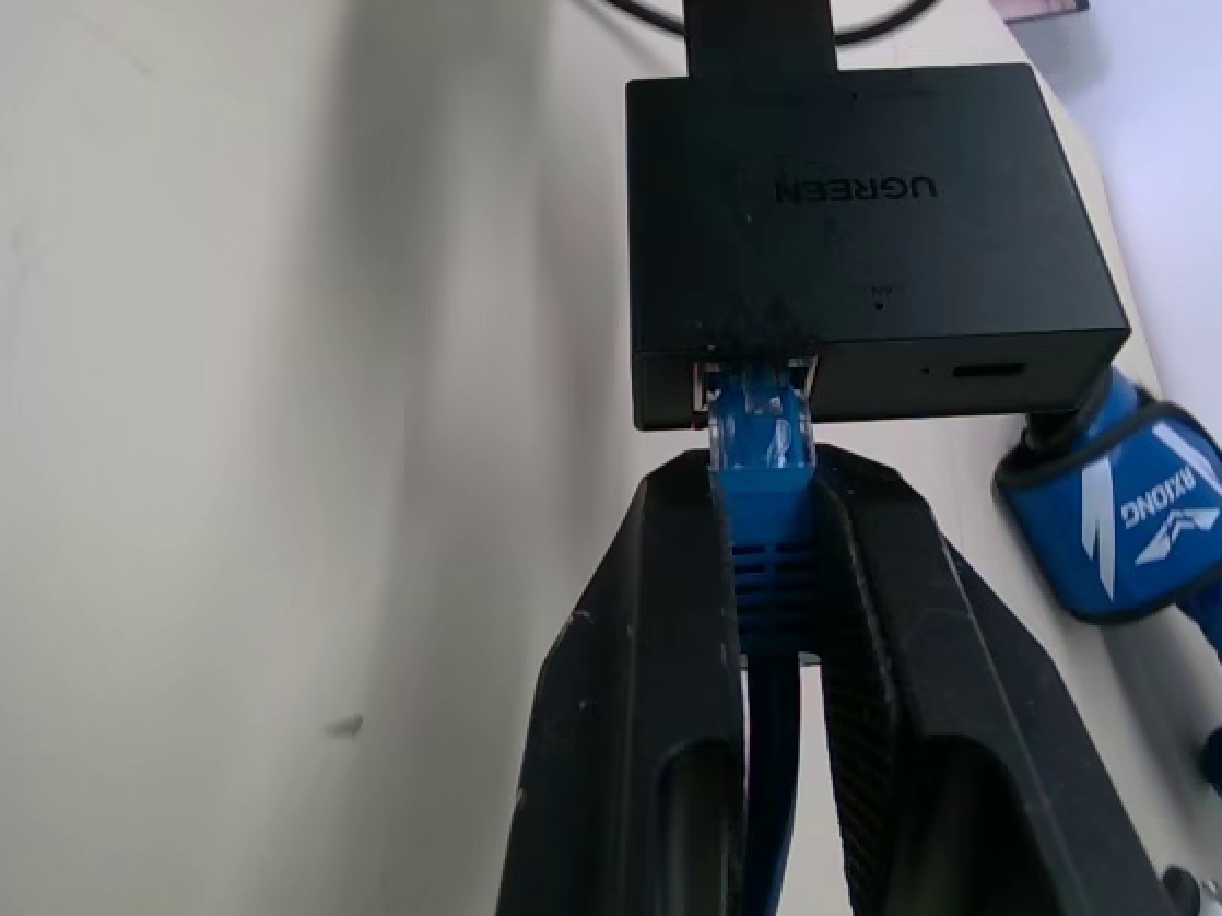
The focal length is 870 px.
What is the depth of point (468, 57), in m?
0.212
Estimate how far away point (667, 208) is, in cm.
10.8
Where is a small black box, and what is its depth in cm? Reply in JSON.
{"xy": [882, 224], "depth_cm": 10.6}
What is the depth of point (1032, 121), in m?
0.116
